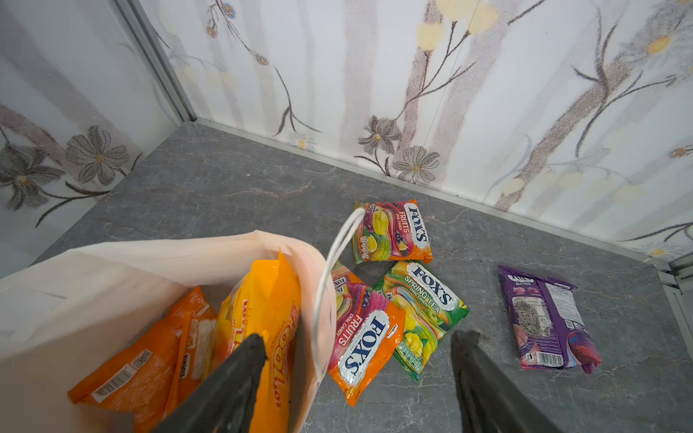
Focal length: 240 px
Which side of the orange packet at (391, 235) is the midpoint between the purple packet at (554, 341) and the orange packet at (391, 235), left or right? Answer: Right.
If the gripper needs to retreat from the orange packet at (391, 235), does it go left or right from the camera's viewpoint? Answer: Left.
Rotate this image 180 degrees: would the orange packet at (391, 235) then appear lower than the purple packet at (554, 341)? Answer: Yes.
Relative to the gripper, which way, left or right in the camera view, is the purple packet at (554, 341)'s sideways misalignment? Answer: Right.
